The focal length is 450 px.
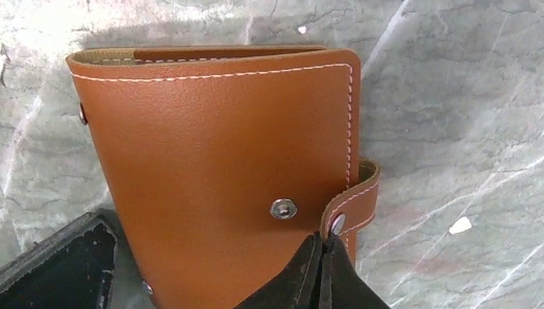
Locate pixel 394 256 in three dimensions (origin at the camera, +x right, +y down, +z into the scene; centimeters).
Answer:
(5.4, 4.5, 19.1)

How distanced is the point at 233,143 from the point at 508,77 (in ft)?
0.315

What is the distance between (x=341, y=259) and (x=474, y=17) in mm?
86

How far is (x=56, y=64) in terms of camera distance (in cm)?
14.0

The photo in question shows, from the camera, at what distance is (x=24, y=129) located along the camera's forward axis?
0.494 feet

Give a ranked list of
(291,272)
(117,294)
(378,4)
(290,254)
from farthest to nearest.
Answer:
(117,294) > (290,254) > (378,4) > (291,272)

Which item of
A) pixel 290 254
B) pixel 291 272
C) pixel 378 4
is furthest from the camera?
pixel 290 254

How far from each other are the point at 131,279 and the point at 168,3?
0.362 ft

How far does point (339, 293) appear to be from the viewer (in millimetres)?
90

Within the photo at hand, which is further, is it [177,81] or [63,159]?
[63,159]

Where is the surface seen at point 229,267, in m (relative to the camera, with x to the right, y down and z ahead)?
(-0.014, 0.039, 0.157)

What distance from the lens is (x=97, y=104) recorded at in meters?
0.129

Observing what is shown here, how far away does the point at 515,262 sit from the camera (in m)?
0.200

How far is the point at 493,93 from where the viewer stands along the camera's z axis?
0.151 m

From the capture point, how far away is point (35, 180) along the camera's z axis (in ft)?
0.527

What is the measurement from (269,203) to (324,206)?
18mm

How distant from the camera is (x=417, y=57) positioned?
0.143 metres

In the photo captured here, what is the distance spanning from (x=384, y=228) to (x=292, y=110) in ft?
0.260

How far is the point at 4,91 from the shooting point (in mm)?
144

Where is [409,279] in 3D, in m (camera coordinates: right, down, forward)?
(0.064, 0.058, 0.200)

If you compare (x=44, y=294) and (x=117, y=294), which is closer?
(x=44, y=294)

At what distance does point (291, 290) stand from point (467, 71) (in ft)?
0.324

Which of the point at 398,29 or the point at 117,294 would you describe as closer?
the point at 398,29
